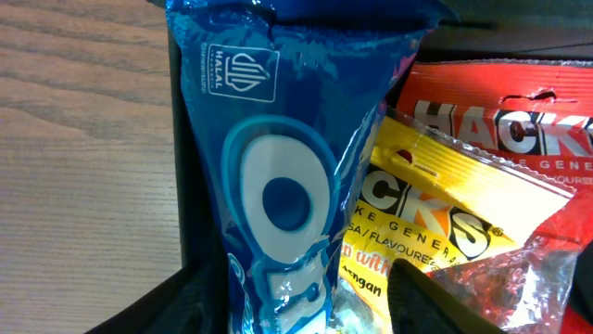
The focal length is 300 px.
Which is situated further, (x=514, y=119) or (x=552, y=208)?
(x=514, y=119)

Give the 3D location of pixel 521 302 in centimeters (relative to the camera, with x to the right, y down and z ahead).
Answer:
(9.4, 5.7, 12.5)

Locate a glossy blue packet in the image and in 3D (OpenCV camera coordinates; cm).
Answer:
(279, 186), at (-0.4, 0.4, 6.4)

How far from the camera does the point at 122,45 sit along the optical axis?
0.143 m

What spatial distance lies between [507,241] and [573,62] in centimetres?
7.4

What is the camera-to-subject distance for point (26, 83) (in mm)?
148

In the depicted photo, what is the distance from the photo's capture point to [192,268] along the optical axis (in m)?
0.083

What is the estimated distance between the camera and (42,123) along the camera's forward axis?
0.154 meters

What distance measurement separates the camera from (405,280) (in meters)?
0.080

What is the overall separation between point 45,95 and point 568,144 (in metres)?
0.240

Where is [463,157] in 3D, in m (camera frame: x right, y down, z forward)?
(0.056, -0.003, 0.101)

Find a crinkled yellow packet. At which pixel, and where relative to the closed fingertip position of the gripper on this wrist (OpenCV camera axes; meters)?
[435, 223], offset (0.047, -0.015, 0.006)

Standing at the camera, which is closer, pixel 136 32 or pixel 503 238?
pixel 503 238

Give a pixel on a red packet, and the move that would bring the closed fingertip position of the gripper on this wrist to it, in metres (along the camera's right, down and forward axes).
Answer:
(500,111), offset (0.087, -0.057, 0.031)

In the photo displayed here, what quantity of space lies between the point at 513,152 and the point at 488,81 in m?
0.031

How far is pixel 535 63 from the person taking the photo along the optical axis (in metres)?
0.115

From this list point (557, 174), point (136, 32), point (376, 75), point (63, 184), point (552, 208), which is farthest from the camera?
point (63, 184)

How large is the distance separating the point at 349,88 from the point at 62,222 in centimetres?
19.1

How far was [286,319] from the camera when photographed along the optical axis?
7.8cm

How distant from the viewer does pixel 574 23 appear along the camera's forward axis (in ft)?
0.230
